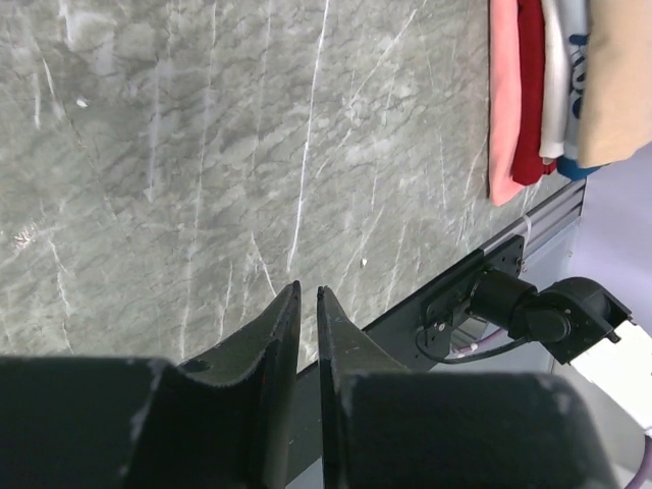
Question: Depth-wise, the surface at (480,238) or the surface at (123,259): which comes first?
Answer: The surface at (123,259)

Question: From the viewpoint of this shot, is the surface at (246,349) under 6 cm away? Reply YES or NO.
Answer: NO

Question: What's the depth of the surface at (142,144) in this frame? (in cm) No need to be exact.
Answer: 22 cm

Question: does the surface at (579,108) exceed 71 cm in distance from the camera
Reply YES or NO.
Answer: NO

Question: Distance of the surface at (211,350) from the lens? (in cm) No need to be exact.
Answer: 9 cm

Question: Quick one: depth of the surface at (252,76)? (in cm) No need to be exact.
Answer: 24 cm

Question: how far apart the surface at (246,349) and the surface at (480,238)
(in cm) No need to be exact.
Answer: 45 cm

